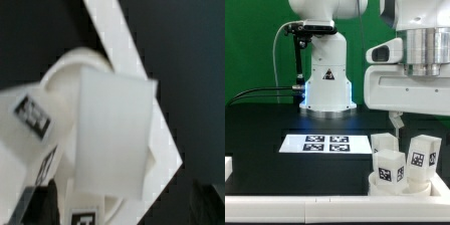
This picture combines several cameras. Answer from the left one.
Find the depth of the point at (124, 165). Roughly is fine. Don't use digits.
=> eight centimetres
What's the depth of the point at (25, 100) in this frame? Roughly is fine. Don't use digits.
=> twelve centimetres
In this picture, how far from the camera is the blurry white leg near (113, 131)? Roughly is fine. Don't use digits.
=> eight centimetres
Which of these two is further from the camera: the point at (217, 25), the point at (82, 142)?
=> the point at (217, 25)
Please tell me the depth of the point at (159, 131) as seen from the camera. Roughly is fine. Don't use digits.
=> fifteen centimetres
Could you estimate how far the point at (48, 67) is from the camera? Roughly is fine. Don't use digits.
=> sixteen centimetres
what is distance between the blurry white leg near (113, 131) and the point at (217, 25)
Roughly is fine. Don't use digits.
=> fifteen centimetres
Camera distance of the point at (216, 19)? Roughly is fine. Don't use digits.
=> seventeen centimetres
